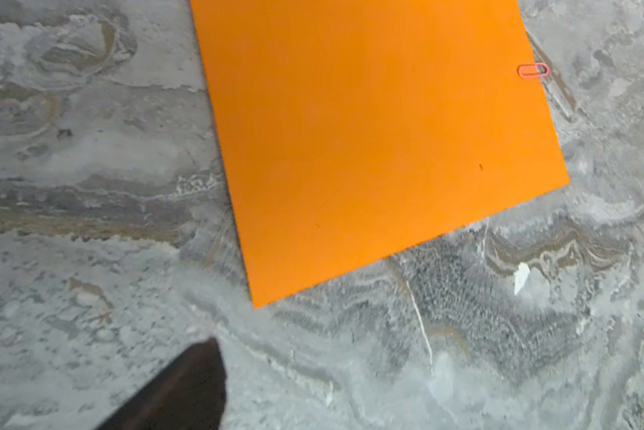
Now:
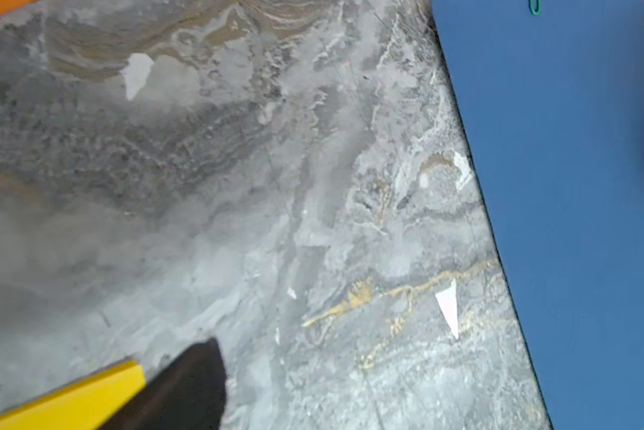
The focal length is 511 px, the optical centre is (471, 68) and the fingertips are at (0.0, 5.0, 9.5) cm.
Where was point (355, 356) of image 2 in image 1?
out of view
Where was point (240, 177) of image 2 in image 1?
[561, 372]
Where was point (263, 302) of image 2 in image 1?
out of view
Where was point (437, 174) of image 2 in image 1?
out of view
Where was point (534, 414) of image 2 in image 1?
out of view
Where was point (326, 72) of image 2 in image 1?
[616, 304]
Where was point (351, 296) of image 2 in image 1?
out of view
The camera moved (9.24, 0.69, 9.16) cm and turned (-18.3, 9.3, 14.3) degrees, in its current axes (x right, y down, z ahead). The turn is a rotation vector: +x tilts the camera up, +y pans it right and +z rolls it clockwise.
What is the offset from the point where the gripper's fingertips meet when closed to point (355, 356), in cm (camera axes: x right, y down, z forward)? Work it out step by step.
In image 1: out of view, so can't triangulate
Depth: about 17.0 cm
Right of the camera: about -3.8 cm
Down from the camera: about 9.0 cm
From the fingertips = (right, down, depth) - fingertips = (-3.8, 9.0, 17.0) - (0.0, 5.0, 9.5) = (-3.8, 4.0, 7.5) cm
Is that point where the fingertips would close? no
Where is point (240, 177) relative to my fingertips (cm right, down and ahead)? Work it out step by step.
In image 1: (561, 372)
Lens distortion: small
Corrected for the turn = (561, 372) rotated by (18.3, -9.3, -14.3) degrees = (516, 161)
Disparity in x = 516 - 240 = 276 px
Pixels from centre = 516 - 471 = 45 px
Depth = (focal length * move right - pixels from centre * move ahead) / disparity = (511 * 9.24 - 45 * 9.16) / 276 = (4721.64 - 412.2) / 276 = 4309.44 / 276 = 15.6 cm
Right of the camera: about -7.0 cm
Down from the camera: about 3.1 cm
From the fingertips = (right, down, depth) - fingertips = (-7.0, 3.1, 15.6) - (0.0, 5.0, 9.5) = (-7.0, -1.9, 6.1) cm
Is that point where the fingertips would close? no
